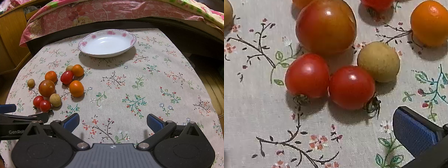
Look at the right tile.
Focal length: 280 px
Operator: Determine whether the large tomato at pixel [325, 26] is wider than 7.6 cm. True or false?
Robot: false
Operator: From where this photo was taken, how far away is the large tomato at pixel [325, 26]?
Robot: Roughly 0.179 m from the viewpoint.
